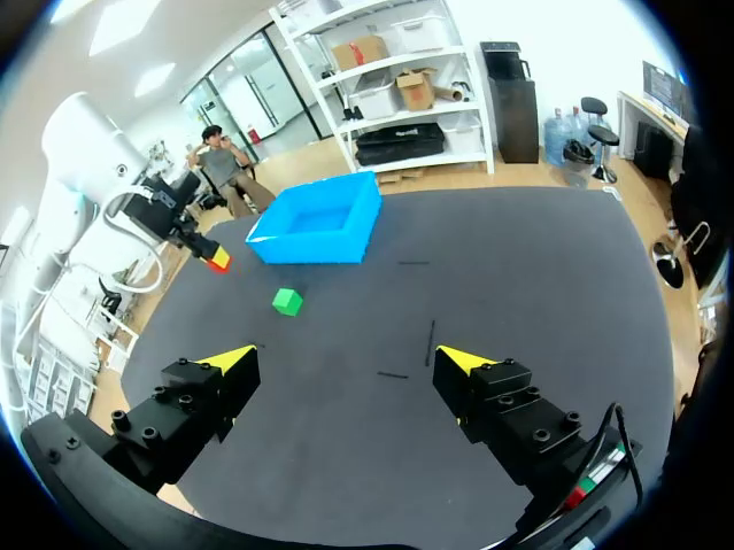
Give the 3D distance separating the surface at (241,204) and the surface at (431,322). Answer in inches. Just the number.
85
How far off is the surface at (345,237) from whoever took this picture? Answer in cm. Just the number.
34
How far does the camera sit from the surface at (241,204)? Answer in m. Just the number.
1.94
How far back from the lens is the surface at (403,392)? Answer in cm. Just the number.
24
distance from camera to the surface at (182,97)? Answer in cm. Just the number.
242
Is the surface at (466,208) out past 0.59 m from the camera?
no
